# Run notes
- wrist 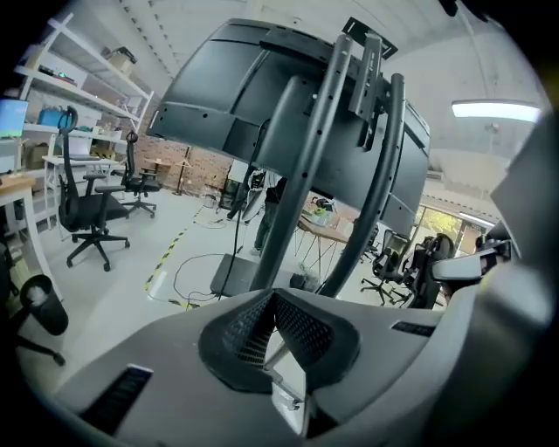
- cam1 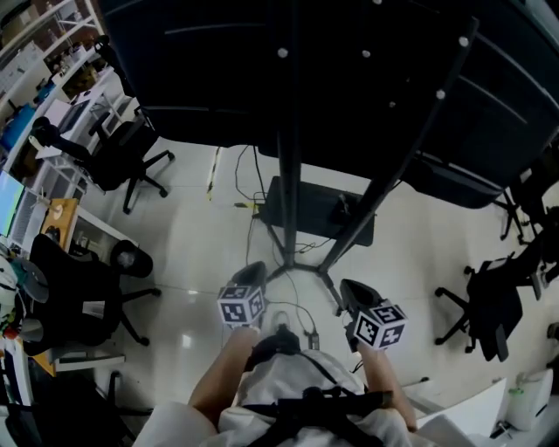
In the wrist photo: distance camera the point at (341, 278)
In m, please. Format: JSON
{"result_m": 0.33}
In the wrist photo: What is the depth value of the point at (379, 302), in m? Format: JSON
{"result_m": 1.62}
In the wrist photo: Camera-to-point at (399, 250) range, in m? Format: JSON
{"result_m": 1.47}
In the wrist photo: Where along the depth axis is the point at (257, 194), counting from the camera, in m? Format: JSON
{"result_m": 1.51}
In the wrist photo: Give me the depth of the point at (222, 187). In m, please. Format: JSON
{"result_m": 3.30}
